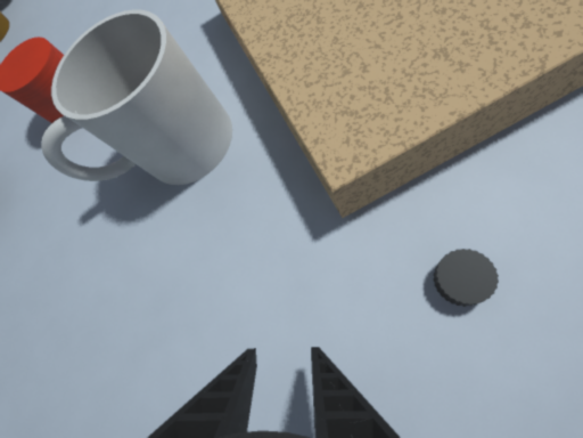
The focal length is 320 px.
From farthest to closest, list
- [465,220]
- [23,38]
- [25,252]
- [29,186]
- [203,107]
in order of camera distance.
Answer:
[23,38], [29,186], [25,252], [203,107], [465,220]

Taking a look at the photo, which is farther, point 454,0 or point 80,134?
point 80,134

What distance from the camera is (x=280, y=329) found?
0.185 m

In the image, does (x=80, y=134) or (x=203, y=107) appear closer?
(x=203, y=107)

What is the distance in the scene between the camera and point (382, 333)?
170 millimetres

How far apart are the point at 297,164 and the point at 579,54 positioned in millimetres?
153

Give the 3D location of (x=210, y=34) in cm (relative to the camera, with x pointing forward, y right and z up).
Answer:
(28.8, -7.3, 16.6)

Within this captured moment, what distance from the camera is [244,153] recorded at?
23.4 cm

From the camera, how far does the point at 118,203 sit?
251mm

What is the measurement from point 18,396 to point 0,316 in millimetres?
66

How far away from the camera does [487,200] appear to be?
17.8 cm

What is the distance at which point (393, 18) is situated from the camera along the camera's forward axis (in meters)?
0.185

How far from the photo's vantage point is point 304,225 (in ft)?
0.664

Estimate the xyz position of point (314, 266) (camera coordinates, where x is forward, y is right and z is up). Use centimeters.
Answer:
(19.2, 1.4, -2.8)

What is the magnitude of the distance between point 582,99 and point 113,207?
31.9 centimetres

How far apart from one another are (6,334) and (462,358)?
30.8cm

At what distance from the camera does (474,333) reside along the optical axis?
0.159 meters
